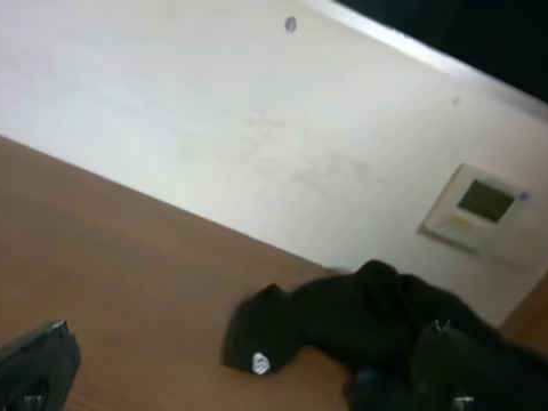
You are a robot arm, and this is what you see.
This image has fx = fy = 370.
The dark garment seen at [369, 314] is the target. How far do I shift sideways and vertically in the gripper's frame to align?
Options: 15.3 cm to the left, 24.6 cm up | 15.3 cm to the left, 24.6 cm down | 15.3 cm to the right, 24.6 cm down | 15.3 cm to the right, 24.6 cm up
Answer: 15.3 cm to the right, 24.6 cm down
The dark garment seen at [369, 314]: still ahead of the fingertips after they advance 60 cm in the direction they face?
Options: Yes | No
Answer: No
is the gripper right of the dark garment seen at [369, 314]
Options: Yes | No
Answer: No
